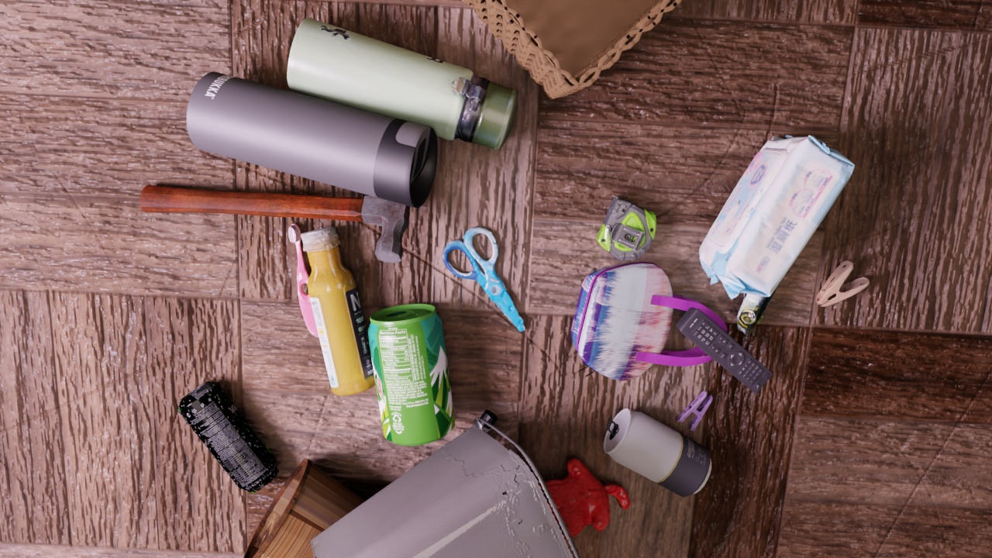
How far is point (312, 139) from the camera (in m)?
0.686
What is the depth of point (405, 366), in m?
0.761
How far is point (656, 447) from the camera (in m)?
0.798
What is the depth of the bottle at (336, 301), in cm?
80.2
